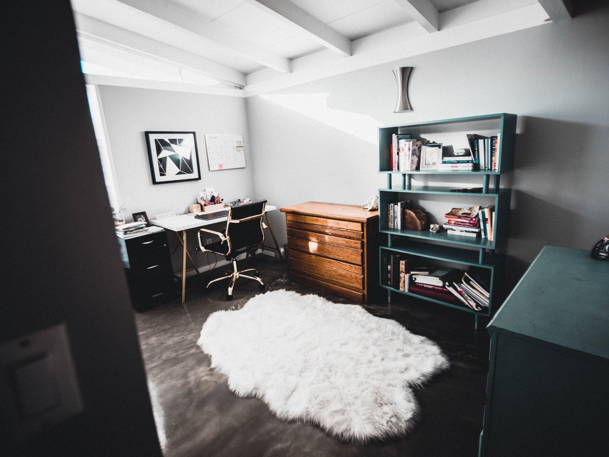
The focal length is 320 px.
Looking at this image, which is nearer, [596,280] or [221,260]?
[596,280]

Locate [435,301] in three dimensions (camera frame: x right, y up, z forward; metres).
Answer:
(1.14, -0.64, 2.77)

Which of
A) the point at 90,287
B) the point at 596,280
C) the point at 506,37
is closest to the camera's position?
the point at 90,287

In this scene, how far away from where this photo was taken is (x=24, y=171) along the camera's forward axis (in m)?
0.38

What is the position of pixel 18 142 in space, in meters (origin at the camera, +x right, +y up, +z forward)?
(-0.32, 0.10, 0.38)

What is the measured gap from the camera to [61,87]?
1.31 feet

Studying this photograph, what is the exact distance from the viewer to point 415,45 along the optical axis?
9.17ft

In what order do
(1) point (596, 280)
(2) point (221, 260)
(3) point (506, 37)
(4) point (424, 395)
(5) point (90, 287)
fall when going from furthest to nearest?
(2) point (221, 260)
(3) point (506, 37)
(4) point (424, 395)
(1) point (596, 280)
(5) point (90, 287)

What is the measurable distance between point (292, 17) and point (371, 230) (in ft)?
6.29

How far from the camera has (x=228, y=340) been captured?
104 inches

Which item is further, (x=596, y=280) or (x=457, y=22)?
(x=457, y=22)

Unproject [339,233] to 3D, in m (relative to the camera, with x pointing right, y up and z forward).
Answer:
(0.35, -0.05, 3.15)

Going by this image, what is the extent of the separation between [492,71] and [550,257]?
152 centimetres

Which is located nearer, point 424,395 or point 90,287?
point 90,287

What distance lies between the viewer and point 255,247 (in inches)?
145

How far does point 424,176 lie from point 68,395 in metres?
3.00

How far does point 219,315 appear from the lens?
9.99 feet

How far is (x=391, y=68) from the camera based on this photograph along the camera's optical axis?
3003 mm

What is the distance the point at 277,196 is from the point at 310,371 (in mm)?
2765

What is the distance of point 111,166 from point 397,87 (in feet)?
9.83

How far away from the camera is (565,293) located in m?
1.44

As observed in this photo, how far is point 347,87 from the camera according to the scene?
3374 mm

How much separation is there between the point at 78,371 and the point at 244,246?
309 centimetres
